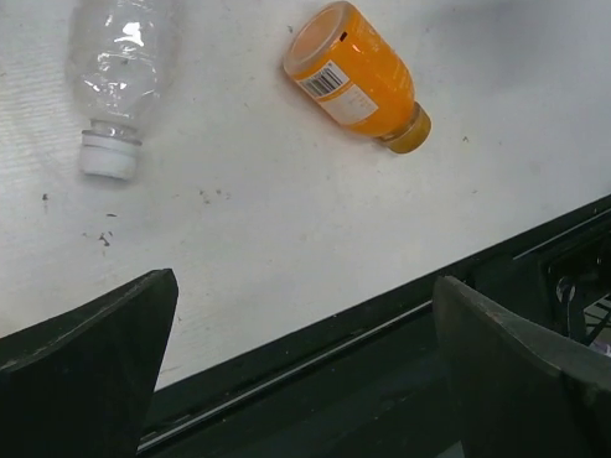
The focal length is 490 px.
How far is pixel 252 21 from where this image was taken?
346 mm

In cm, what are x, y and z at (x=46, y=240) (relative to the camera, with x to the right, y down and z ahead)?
(-15.6, 0.7, 29.5)

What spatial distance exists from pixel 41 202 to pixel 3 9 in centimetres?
11.2

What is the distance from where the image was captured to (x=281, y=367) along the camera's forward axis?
0.375 meters

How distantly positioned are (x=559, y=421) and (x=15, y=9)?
333mm

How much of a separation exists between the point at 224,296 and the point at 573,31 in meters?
0.455

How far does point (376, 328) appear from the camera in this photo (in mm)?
414

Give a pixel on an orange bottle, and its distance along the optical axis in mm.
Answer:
[352,74], 318 mm

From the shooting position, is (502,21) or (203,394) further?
(502,21)

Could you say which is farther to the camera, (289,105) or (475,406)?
(289,105)

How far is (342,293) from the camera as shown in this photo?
392mm

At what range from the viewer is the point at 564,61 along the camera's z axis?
50.0 centimetres

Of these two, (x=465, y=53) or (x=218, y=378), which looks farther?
(x=465, y=53)

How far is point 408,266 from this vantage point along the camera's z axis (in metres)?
0.421

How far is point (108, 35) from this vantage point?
0.900ft

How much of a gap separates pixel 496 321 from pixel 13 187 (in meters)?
0.284

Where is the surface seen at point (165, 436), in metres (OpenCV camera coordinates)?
(-0.097, 0.144, 0.338)

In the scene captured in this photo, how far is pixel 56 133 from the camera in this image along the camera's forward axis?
0.968ft

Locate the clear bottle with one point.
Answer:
(117, 37)
